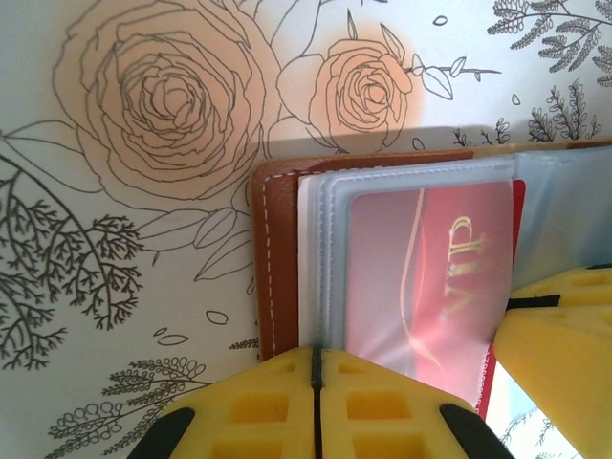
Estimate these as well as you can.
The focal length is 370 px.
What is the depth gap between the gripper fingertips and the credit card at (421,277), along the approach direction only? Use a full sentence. Only counting the approach direction, the credit card at (421,277) is forward of the fingertip plane by 1.0 centimeters.
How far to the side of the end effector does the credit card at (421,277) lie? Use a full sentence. Lining my fingers up with the credit card at (421,277) takes a sideways move of 2.6 centimeters right.
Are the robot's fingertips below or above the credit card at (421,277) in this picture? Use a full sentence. The robot's fingertips appear below the credit card at (421,277) in the picture.
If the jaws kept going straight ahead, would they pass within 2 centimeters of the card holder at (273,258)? No
